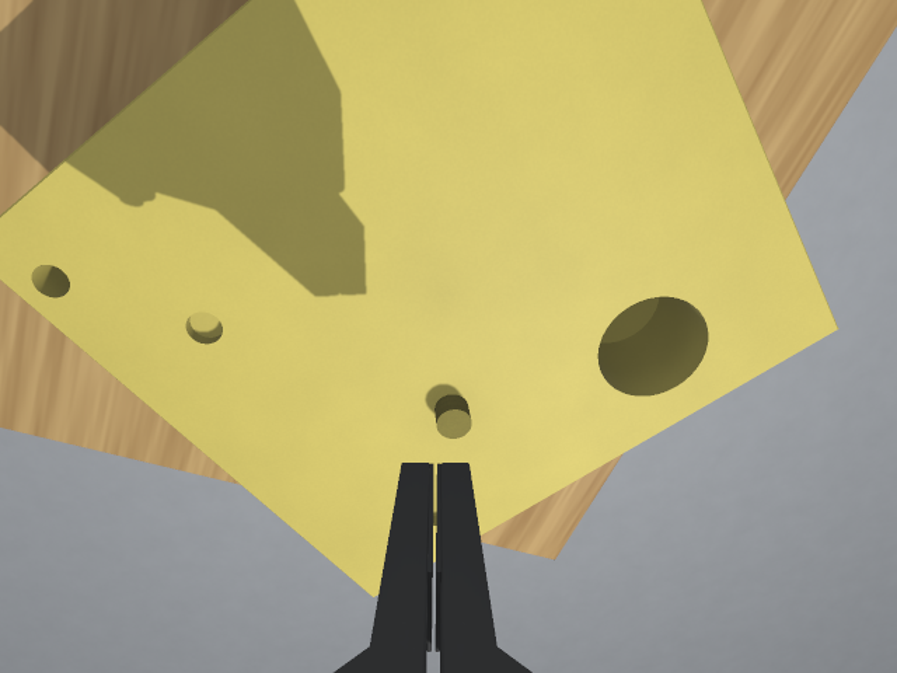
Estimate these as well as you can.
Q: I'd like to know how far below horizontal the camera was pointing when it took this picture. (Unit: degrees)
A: 63
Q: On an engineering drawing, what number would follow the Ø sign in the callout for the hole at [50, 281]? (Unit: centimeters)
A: 0.9
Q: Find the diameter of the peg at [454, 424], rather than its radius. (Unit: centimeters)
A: 1.1
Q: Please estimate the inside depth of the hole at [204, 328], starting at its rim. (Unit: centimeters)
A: 0.4
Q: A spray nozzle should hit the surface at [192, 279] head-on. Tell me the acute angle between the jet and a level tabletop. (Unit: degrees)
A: 90
